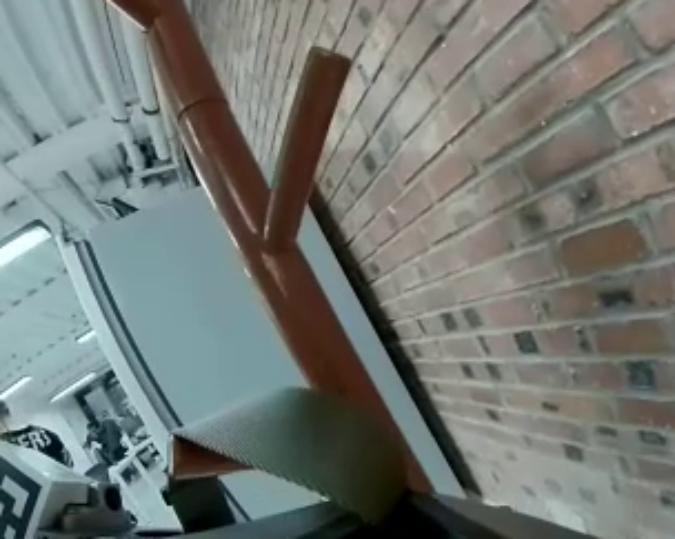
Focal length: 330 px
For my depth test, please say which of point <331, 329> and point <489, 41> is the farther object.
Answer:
point <489, 41>
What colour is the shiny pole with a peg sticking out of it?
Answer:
Reddish brown
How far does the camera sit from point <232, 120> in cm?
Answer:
18.7cm
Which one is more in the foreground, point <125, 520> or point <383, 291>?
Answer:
point <125, 520>
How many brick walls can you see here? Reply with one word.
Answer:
One
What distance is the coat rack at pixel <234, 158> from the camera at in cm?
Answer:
17.9cm
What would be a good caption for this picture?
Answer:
A shiny pole with an angled peg stands beside a brick wall, with an olive strap near its lower end.
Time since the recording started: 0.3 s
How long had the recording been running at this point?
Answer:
The recording had been running for 0.3 s.
